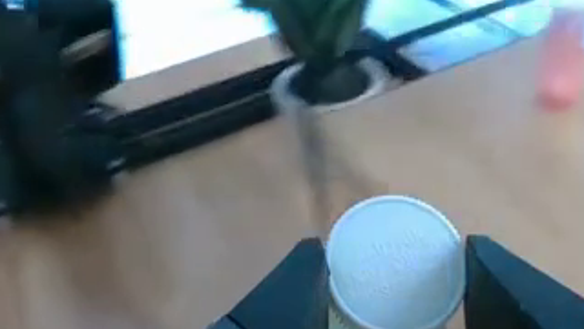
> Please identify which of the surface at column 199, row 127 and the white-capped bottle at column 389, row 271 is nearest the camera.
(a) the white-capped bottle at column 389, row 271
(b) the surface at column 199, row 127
(a)
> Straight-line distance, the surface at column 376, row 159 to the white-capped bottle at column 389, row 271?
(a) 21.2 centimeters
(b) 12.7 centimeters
(a)
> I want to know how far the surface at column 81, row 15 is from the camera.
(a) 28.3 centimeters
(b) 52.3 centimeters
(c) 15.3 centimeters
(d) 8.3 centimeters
(a)
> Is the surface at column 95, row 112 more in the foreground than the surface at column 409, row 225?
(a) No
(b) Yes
(a)
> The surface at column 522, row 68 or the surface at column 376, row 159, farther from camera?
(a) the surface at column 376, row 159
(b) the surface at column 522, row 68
(b)
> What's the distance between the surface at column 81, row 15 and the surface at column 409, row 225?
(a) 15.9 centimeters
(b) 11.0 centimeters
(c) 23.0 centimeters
(c)
